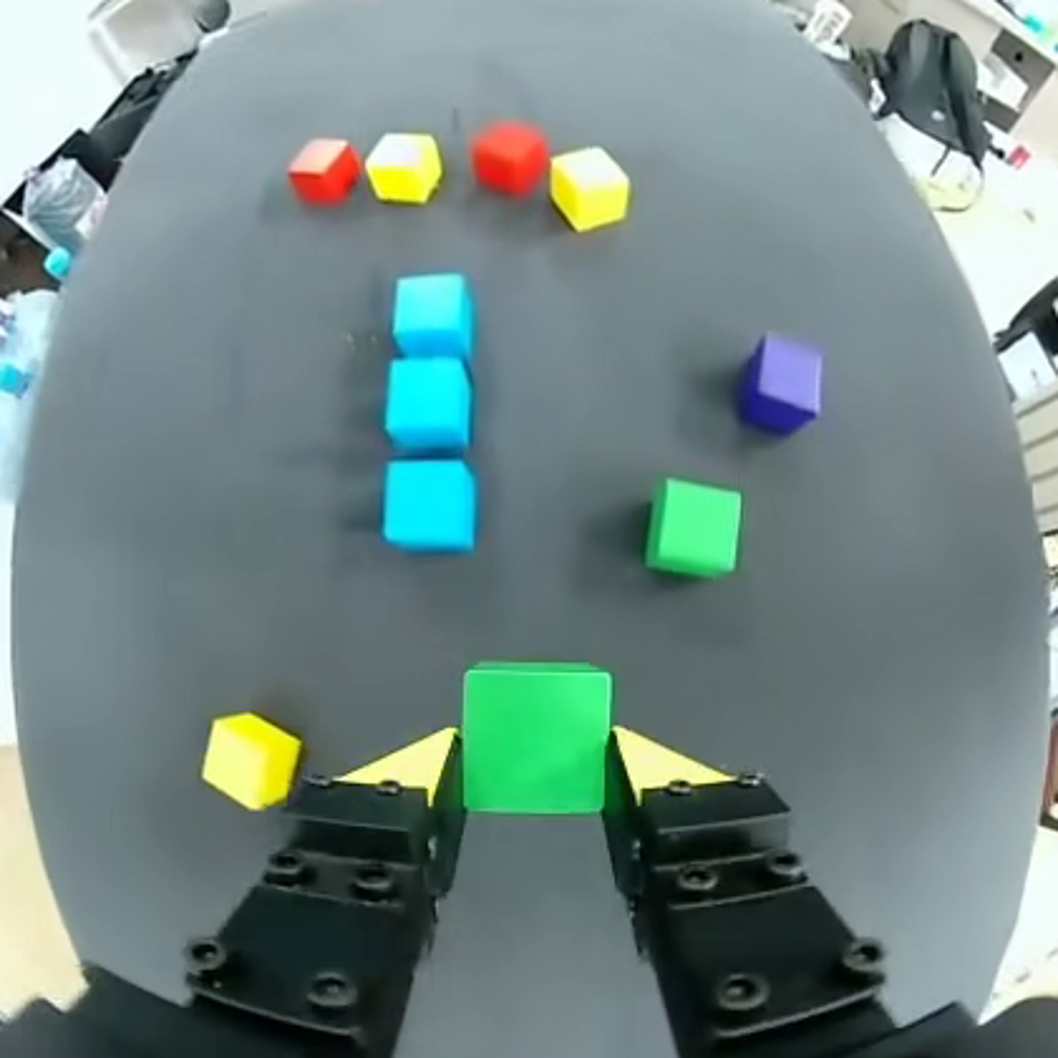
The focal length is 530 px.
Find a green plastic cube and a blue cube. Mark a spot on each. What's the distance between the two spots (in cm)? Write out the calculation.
Green plastic cube: pixel (696, 517), depth ~ 19.5 cm
Blue cube: pixel (426, 497), depth ~ 20.0 cm
Difference in the image plane ~ 10.3 cm
Depth difference = 20.0 - 19.5 = 0.5 cm
Total distance = sqrt(difference in the image plane**2 + depth difference**2) = sqrt(10.3**2 + 0.5**2) = 10.3 cm
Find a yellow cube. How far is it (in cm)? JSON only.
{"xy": [590, 185], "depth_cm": 22.2}
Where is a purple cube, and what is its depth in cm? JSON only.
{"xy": [779, 391], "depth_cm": 20.1}
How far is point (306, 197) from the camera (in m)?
0.262
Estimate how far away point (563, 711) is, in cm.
10.2
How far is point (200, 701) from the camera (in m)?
0.220
